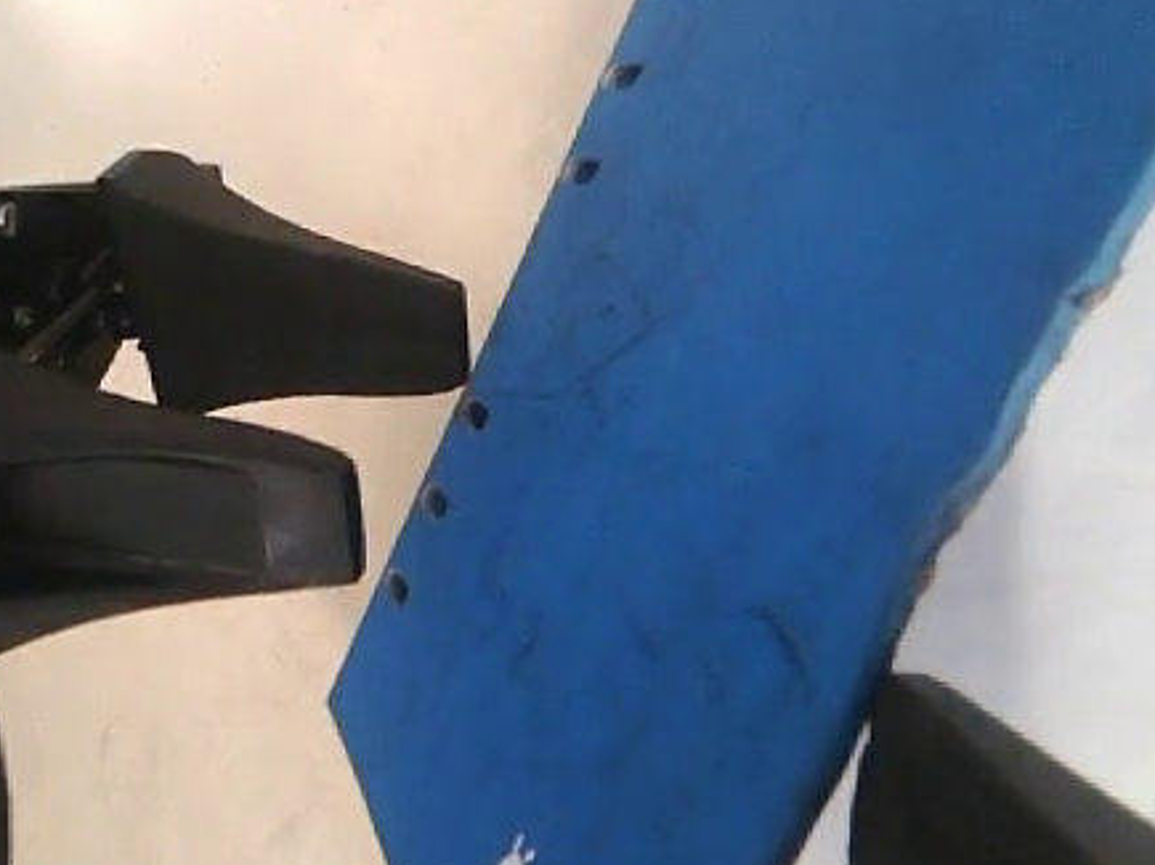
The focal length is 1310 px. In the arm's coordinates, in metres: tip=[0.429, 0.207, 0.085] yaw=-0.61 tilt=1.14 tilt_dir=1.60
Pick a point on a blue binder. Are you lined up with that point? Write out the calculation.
Blue binder: at (906, 80)
Going straight down, the gripper lands at: (633, 807)
Offset right in the image ≈ 0.043 m
Offset up in the image ≈ 0.067 m
Image right, in the arm's axes = (cos(yaw), sin(yaw)) = (cos(-0.61), sin(-0.61)) = (0.820, -0.573)
Image up, in the arm's axes = (-sin(yaw), cos(yaw)) = (0.573, 0.820)
Move = offset right * image right + offset up * image up = 0.043 * (0.820, -0.573) + 0.067 * (0.573, 0.820) = (0.074, 0.030) m
New position = tip + move = (0.429, 0.207) + (0.074, 0.030) = (0.503, 0.237) m
Length of the move = sqrt(0.074^2 + 0.030^2) = 0.080 m
Lined up (within 0.02 m)? 0.080 >= 0.02, so no
